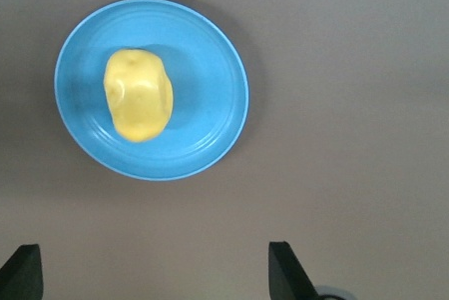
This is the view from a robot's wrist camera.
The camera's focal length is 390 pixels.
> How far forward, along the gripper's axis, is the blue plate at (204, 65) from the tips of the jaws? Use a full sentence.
To be level with the blue plate at (204, 65), the gripper must still advance 23.7 cm.
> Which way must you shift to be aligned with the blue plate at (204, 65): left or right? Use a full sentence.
Relative to the end effector, the blue plate at (204, 65) falls on the right.
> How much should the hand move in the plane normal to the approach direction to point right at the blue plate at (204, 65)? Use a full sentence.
To line the gripper up with the blue plate at (204, 65) in its own frame, it should move 3.6 cm to the right and 7.7 cm up.
